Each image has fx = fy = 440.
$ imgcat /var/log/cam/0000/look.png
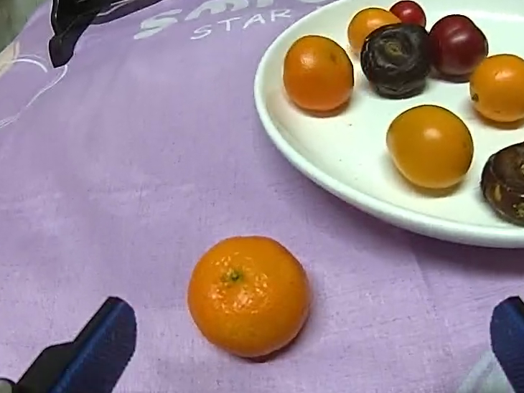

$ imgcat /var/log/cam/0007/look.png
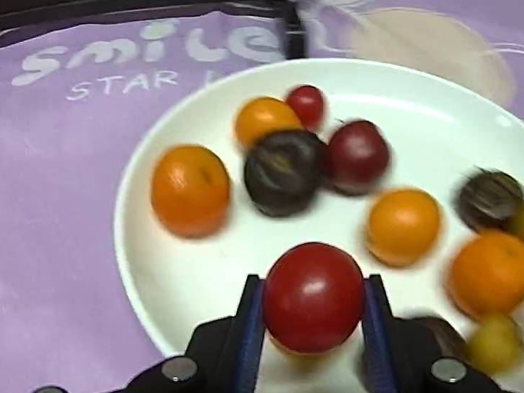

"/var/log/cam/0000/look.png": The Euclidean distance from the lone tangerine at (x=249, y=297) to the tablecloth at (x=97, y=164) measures 16 cm.
